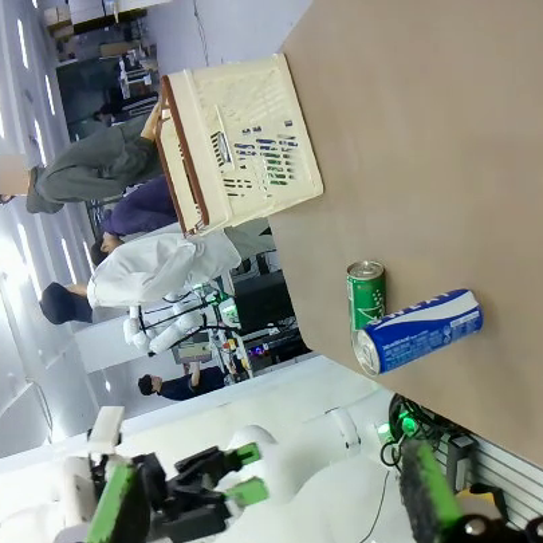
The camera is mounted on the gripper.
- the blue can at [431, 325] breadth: 50 millimetres
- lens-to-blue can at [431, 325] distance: 465 millimetres
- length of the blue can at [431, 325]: 140 millimetres
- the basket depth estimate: 709 millimetres
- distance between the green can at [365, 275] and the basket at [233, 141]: 294 millimetres
